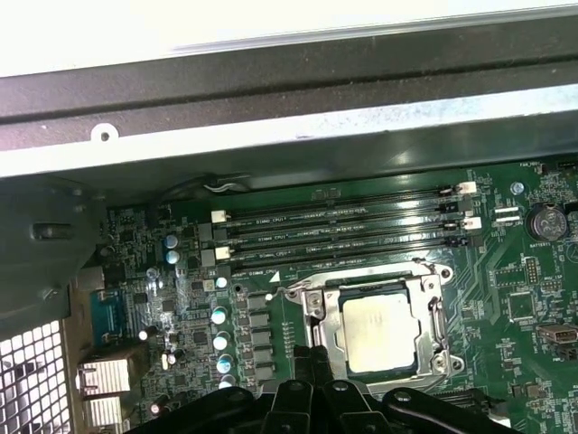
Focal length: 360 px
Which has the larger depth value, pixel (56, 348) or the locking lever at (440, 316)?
The locking lever at (440, 316), it's more distant.
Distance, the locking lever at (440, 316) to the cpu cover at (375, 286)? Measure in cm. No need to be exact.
~4 cm
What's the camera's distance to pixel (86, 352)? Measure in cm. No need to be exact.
The depth is 19 cm.
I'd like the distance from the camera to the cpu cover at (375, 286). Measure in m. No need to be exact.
Maybe 0.21 m.
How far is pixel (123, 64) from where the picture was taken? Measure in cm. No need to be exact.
7 cm.
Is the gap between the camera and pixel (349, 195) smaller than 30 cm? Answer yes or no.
yes
